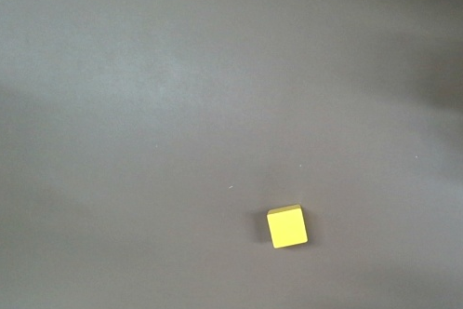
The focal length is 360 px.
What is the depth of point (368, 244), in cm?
55.7
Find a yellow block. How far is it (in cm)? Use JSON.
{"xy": [284, 221], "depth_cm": 51.1}
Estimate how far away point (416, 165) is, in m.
0.539
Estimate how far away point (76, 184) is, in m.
0.566
